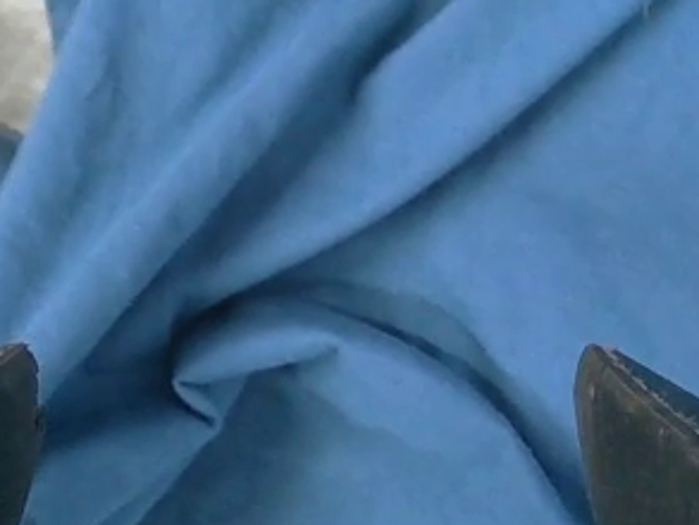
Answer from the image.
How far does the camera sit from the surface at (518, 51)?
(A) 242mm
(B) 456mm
(A) 242mm

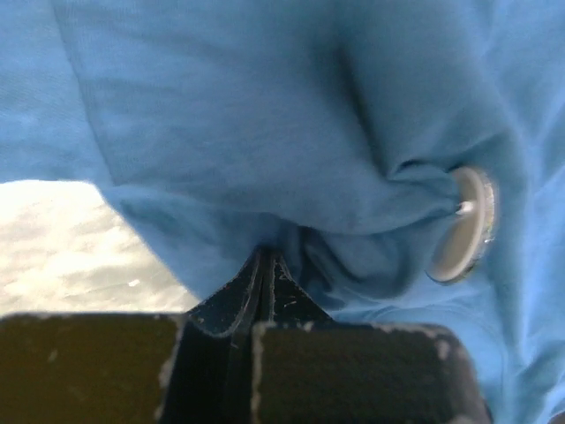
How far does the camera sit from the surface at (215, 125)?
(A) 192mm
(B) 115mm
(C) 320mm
(B) 115mm

